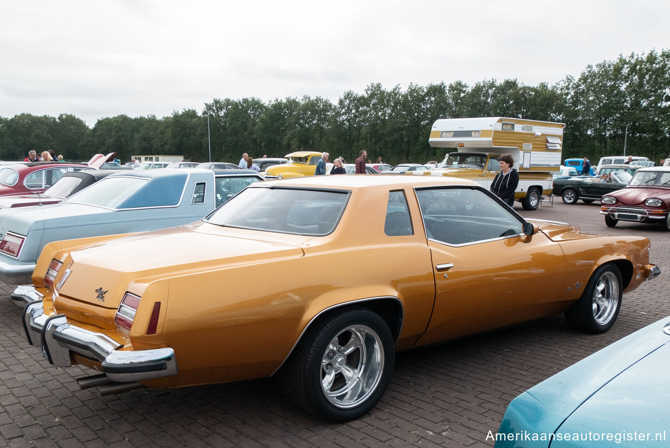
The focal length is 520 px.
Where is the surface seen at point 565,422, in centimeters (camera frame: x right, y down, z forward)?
(74, 64, 167)

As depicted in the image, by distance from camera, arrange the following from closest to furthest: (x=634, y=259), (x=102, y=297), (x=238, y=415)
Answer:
(x=102, y=297)
(x=238, y=415)
(x=634, y=259)

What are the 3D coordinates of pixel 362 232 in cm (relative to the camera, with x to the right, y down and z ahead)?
(18, 5, 339)

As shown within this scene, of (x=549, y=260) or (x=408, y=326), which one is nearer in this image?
(x=408, y=326)

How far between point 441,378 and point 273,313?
1705mm

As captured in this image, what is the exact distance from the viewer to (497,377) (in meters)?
3.88

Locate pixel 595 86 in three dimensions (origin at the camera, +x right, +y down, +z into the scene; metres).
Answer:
(29.58, -15.64, 58.66)

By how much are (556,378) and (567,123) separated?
203 feet

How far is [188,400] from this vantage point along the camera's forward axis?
11.7 ft

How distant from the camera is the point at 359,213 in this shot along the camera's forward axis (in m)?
3.46

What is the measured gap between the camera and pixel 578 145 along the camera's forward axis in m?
57.3

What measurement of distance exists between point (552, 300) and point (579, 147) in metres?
59.0

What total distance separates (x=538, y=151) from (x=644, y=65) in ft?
163

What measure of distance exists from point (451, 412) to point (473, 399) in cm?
27

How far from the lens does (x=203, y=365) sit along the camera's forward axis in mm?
2711

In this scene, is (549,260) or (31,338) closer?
(31,338)

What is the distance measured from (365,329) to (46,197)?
6838mm

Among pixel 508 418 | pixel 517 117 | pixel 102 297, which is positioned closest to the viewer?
pixel 508 418

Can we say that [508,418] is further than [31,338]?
No

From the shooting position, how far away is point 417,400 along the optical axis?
3.52 metres

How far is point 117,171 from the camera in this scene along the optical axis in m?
8.32

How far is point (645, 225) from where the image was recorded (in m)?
14.9

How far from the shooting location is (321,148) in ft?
244
